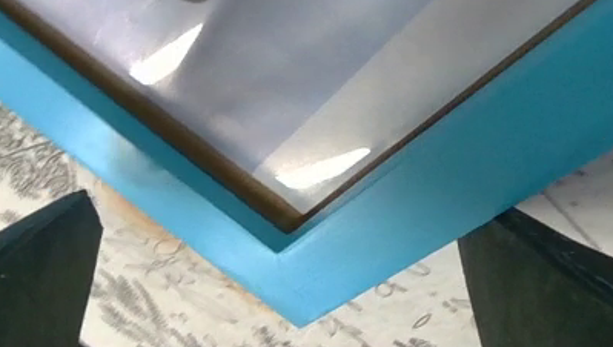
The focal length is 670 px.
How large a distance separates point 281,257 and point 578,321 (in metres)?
0.08

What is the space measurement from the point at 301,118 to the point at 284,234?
3.1 centimetres

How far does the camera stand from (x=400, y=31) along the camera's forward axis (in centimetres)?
12.3

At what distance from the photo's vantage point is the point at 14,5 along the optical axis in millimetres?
145

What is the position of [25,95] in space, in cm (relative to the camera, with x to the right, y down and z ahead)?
(-6.7, -1.8, 15.3)

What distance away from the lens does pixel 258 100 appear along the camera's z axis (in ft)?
0.46

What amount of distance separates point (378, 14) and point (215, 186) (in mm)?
60

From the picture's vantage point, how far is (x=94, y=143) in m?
0.16

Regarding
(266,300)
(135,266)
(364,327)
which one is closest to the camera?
(266,300)

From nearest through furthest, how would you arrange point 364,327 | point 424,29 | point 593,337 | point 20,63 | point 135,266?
point 593,337 → point 424,29 → point 20,63 → point 364,327 → point 135,266

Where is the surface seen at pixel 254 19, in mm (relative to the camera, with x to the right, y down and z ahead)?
(-10, -30, 128)

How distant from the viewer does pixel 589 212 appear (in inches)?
5.69

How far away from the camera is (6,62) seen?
0.486ft

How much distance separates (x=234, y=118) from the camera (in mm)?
147

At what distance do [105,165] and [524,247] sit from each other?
98 millimetres

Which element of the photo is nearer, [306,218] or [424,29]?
[424,29]

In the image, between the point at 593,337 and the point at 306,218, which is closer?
the point at 593,337

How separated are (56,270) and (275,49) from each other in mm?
59

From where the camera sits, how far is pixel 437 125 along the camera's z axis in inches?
4.97

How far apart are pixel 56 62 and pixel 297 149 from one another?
5.9cm

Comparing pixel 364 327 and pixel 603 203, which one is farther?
pixel 364 327

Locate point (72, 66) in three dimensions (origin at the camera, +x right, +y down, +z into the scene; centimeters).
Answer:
(-5.4, -2.5, 15.0)

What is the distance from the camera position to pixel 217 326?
228 millimetres
